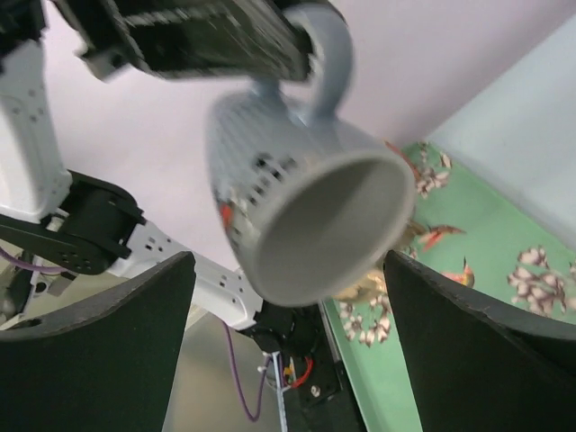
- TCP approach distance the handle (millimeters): 31
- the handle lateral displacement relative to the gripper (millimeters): right 10
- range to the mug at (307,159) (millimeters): 105
